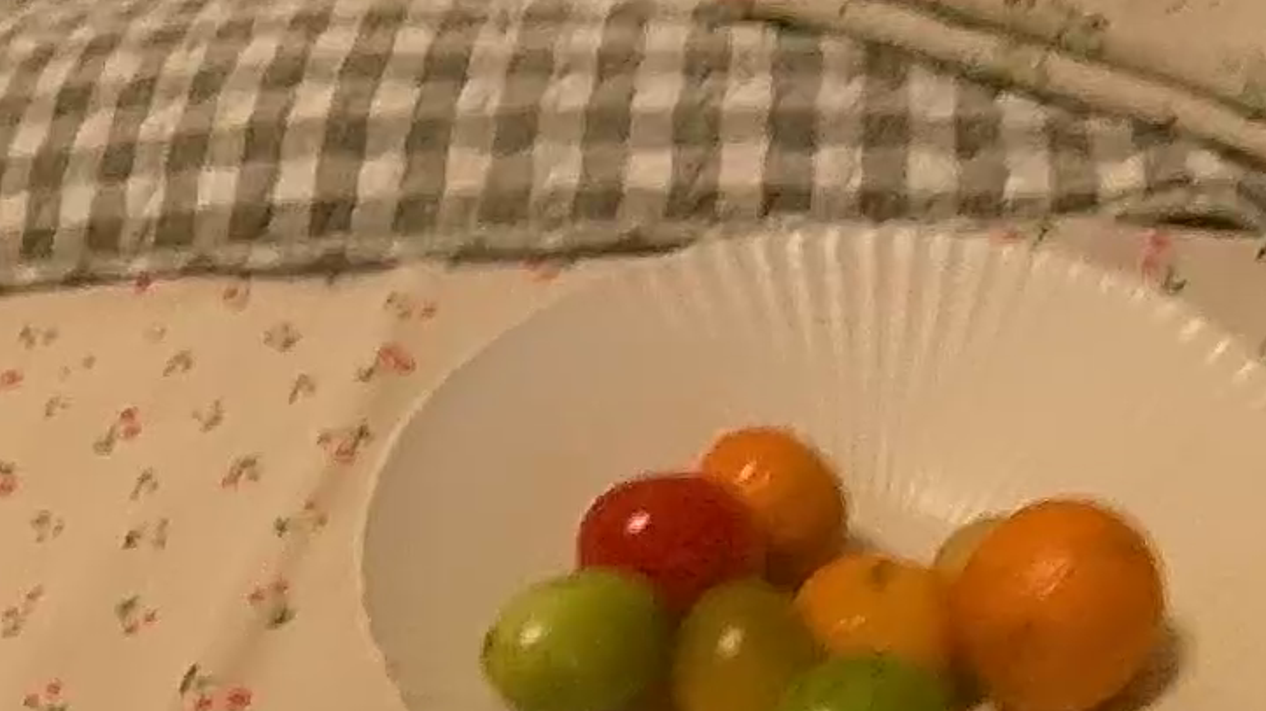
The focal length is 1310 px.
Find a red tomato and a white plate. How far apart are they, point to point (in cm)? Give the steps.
Red tomato: at (671, 538), depth ≈ 25.3 cm
White plate: at (942, 349), depth ≈ 31.2 cm
Difference in the image plane ≈ 9.4 cm
Depth difference = 31.2 - 25.3 = 5.9 cm
Distance = sqrt(difference in the image plane^2 + depth difference^2) = sqrt(9.4^2 + 5.9^2) = 11.1 cm
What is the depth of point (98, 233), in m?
0.47
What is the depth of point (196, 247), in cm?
45.7
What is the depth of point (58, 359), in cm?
45.0
